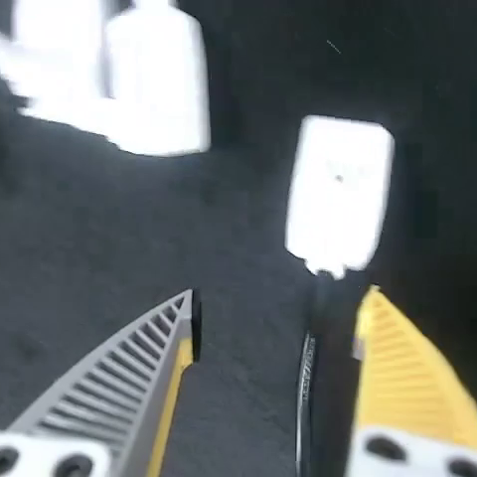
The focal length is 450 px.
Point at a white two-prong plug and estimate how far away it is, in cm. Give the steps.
Pixel: (341, 194)
Edges: (328, 272), (348, 120)
Size in the image = √((348 - 328)² + (272 - 120)²) = 153 px
Actual size ≈ 5.7 cm
Distance from the camera = focal length × actual size / size in the image = 450 × 5.7 / 153 = 16.8 cm
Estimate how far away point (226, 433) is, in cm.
19.4
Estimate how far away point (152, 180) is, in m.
0.182
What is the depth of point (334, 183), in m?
0.163
